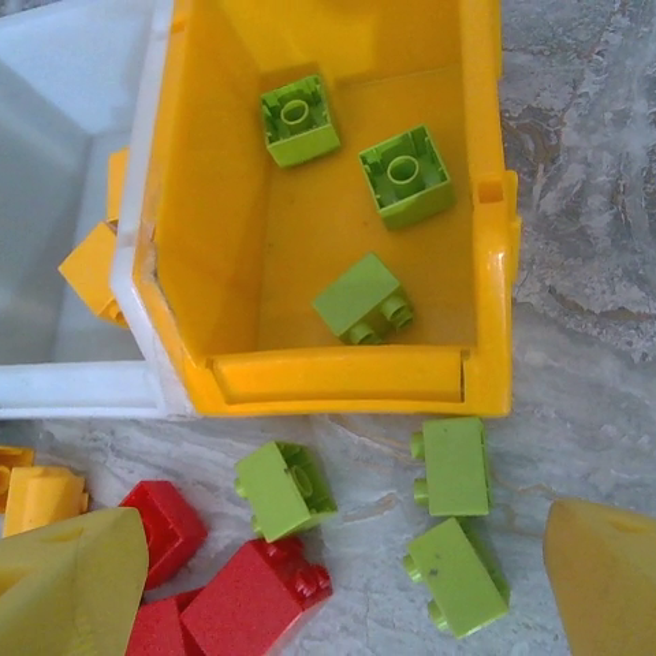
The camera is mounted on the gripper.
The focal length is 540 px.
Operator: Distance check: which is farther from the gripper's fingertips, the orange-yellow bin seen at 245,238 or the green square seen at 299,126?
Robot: The green square
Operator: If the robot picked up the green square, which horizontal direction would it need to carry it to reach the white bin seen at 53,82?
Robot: Left
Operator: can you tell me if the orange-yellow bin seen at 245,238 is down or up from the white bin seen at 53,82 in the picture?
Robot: Down
